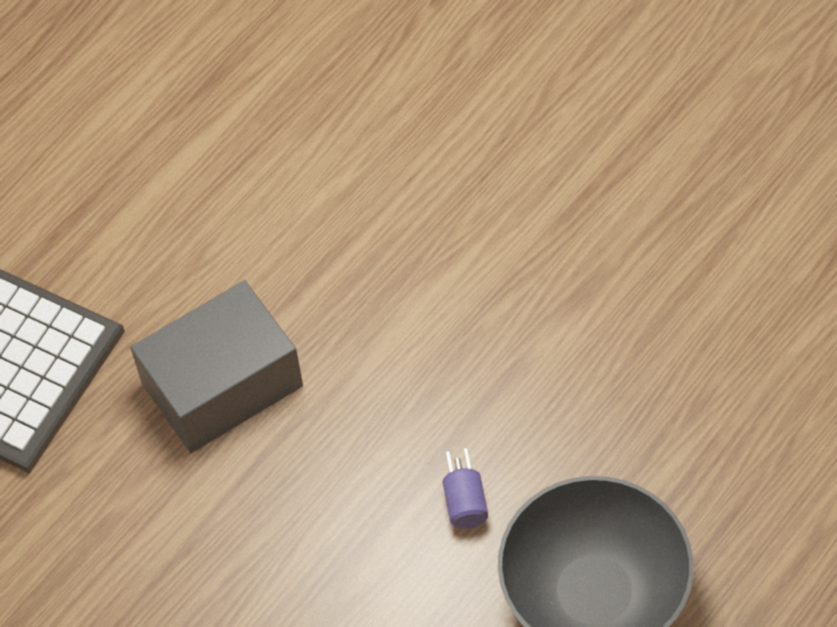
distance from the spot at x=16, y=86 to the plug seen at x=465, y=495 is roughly 0.51 meters
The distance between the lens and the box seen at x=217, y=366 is 1.69 meters.
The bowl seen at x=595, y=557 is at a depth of 1.66 meters.
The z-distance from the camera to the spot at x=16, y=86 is 1.88 meters.
